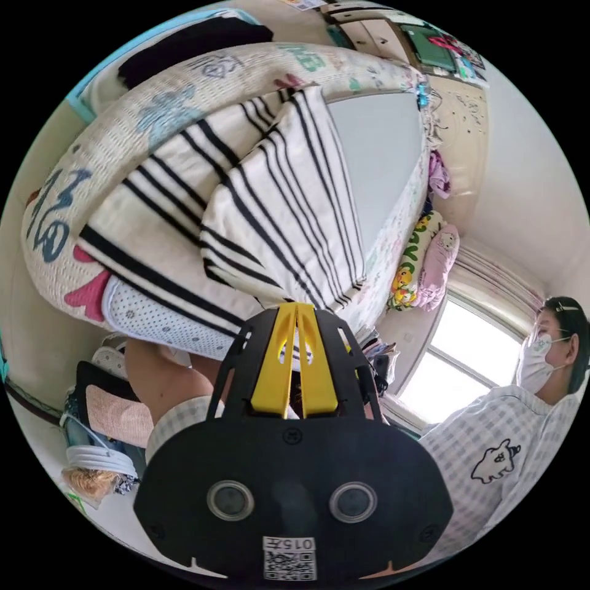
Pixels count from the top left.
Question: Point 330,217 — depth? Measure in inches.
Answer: approximately 11.4 inches

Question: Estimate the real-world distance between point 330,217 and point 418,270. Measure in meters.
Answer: approximately 1.247 meters

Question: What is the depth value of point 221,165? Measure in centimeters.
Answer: approximately 12.6 centimeters

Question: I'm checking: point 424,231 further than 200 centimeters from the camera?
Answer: no

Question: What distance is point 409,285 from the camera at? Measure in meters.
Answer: approximately 1.176 meters

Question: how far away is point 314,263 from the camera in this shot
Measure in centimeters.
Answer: approximately 31.0 centimeters

